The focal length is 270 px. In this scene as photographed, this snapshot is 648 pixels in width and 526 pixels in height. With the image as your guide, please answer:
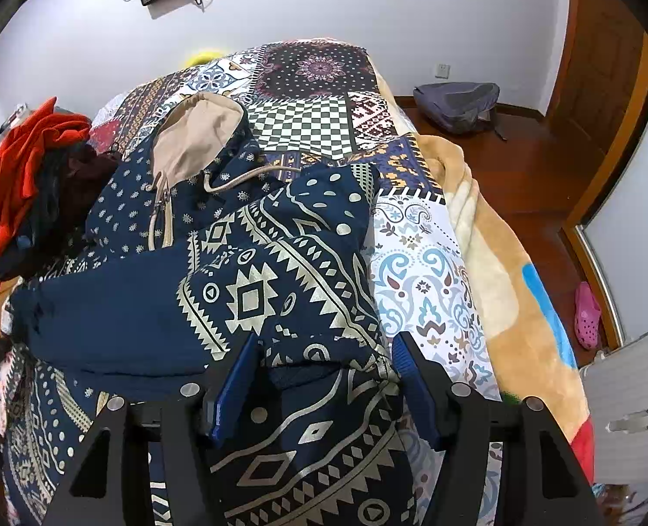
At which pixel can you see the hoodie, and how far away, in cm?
(261, 288), 12.3 cm

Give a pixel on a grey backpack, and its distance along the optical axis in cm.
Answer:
[456,106], 97.8 cm

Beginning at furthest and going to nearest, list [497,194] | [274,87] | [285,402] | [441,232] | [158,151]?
[497,194] → [274,87] → [158,151] → [441,232] → [285,402]

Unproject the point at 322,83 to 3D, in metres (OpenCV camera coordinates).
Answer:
(-0.002, -0.360, 0.451)

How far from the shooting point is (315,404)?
9.7 centimetres

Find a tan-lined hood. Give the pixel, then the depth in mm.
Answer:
[195, 132], 290 mm

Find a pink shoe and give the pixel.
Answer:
(587, 313)

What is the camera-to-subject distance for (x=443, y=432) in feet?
0.189

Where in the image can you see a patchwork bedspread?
[314, 113]

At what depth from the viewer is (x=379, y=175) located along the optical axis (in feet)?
0.661

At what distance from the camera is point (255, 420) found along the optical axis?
9.5cm

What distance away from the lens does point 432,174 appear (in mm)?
226

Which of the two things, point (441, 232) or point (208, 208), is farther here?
point (208, 208)

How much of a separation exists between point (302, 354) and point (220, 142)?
0.929ft

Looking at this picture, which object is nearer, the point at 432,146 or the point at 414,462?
the point at 414,462

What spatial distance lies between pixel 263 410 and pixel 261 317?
0.041m

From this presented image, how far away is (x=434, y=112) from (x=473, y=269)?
3.945 feet

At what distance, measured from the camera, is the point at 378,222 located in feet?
0.566

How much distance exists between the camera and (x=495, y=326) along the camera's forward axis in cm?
14.1

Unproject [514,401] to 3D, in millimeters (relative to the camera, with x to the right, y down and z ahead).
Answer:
(106, 75, 105)

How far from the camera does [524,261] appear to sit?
0.609 feet

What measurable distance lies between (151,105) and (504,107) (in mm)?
1860

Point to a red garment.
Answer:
[23, 175]
